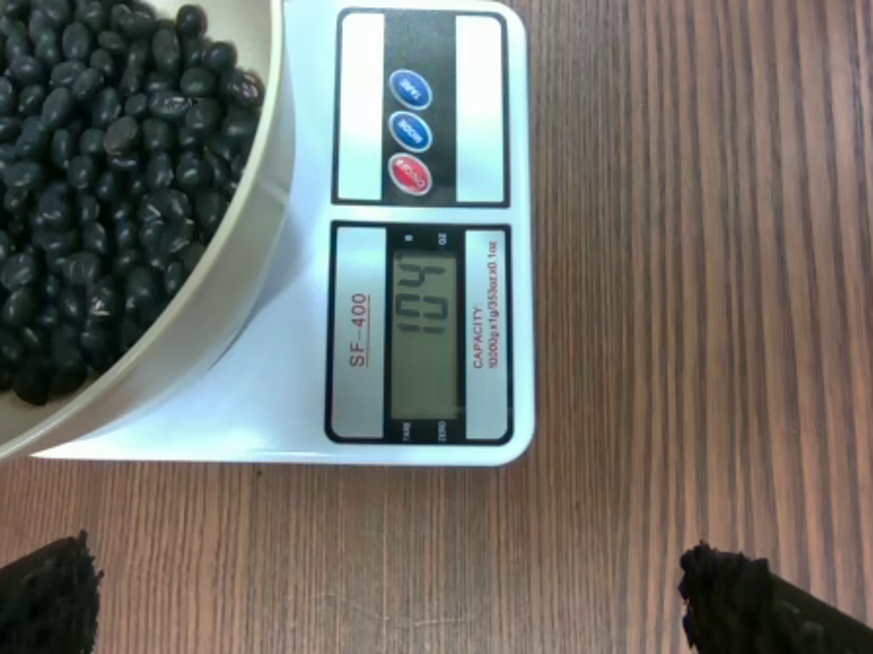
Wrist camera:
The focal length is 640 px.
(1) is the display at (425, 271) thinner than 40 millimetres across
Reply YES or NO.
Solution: YES
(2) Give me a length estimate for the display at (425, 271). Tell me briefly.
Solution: About 52 millimetres, I think.
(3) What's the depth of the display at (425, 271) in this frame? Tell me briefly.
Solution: It's about 196 millimetres away.
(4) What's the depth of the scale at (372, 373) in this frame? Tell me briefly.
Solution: It's 191 millimetres away.
